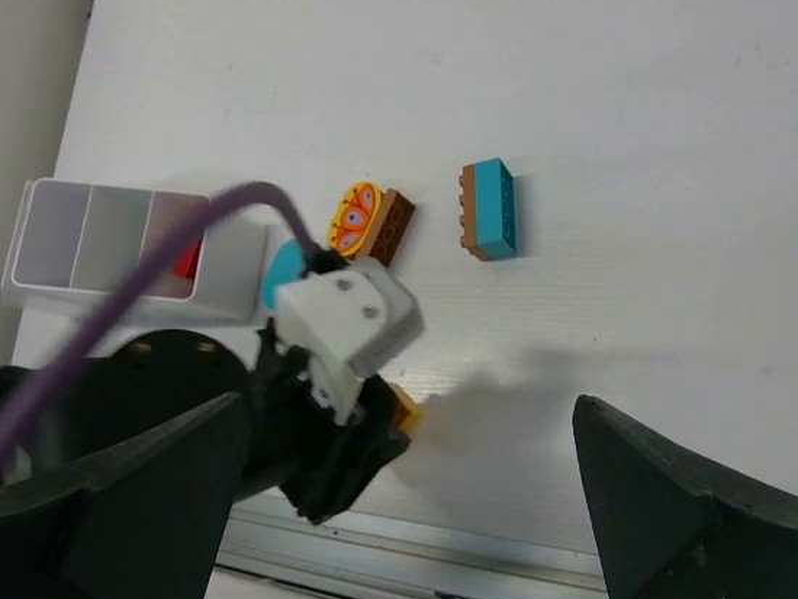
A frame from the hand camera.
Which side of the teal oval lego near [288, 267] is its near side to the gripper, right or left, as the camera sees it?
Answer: Right.
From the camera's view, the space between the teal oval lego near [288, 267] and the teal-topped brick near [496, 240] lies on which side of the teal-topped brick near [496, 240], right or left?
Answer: Left.
